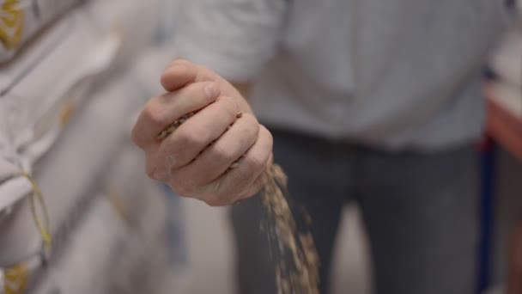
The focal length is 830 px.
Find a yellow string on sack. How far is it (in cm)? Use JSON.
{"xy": [44, 207], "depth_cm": 88.1}
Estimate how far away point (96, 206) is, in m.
1.169
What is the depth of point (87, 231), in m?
1.109
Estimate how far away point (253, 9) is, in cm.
115.9
